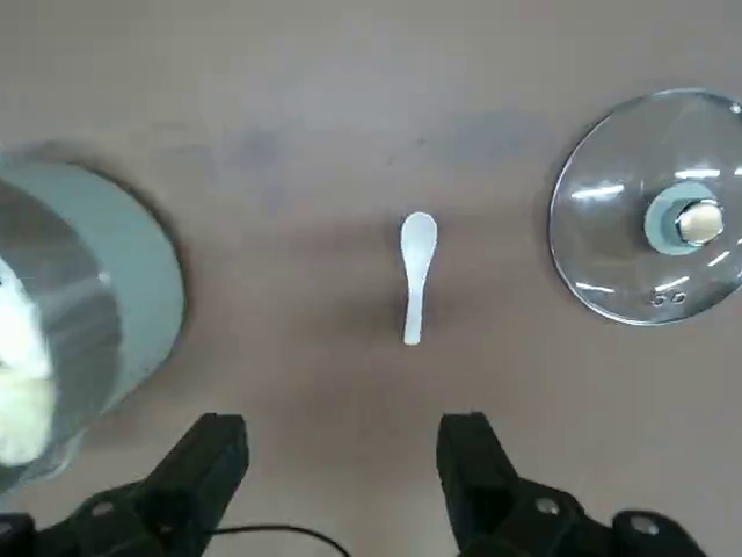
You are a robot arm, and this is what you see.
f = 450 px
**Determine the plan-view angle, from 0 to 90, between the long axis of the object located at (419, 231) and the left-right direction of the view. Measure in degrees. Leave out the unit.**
90

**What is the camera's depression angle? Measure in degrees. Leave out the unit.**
76

